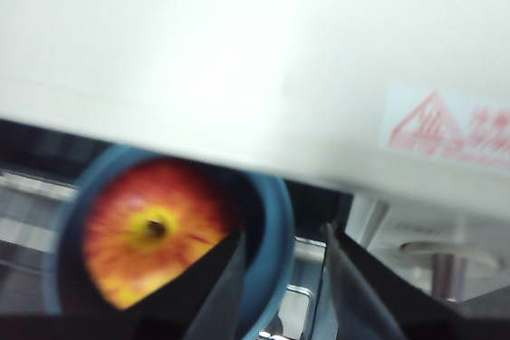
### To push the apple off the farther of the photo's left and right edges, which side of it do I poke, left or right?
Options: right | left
left

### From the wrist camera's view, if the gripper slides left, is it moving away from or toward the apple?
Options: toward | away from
toward

